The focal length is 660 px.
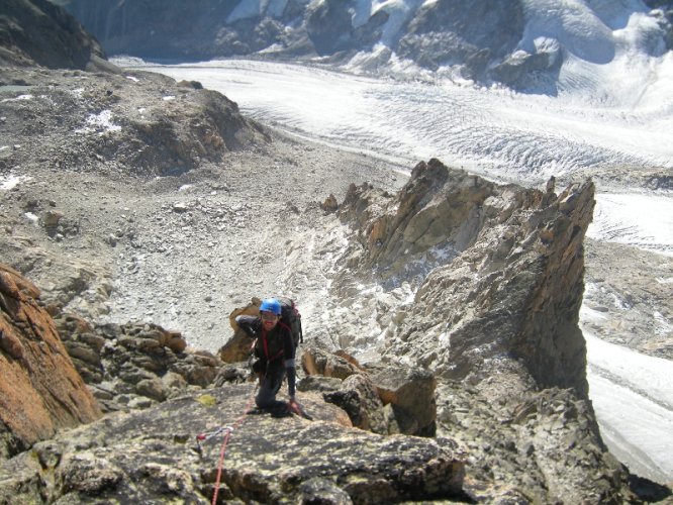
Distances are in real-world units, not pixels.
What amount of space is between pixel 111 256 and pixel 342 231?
8358 mm

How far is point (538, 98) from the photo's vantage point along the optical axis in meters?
68.2

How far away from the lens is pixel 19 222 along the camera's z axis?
23109 millimetres

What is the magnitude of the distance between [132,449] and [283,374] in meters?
1.86

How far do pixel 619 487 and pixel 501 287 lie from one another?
680 centimetres

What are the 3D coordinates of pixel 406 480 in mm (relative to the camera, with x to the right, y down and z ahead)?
(541, 1756, 5105)

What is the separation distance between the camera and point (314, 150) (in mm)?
41281

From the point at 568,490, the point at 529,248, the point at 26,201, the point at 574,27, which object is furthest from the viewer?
the point at 574,27

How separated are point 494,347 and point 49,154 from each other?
21672 millimetres

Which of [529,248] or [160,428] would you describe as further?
[529,248]

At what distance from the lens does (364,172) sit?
38500 millimetres

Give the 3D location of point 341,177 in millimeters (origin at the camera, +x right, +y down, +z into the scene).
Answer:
(247, -4081, 35906)

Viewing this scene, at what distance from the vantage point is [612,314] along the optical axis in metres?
27.3

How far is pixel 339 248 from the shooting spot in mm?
23719

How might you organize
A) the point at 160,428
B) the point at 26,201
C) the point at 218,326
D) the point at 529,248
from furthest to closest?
the point at 26,201 > the point at 218,326 > the point at 529,248 > the point at 160,428

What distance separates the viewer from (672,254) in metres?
34.2

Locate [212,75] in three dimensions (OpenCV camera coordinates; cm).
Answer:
(-1308, -1874, 7000)

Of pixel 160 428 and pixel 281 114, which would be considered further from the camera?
pixel 281 114

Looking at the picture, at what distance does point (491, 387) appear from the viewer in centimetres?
1291

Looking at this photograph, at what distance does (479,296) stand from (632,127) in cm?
4979

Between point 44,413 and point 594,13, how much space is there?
82.2m

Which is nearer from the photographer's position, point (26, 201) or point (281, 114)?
point (26, 201)

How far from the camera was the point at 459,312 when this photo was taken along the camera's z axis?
15.6 m
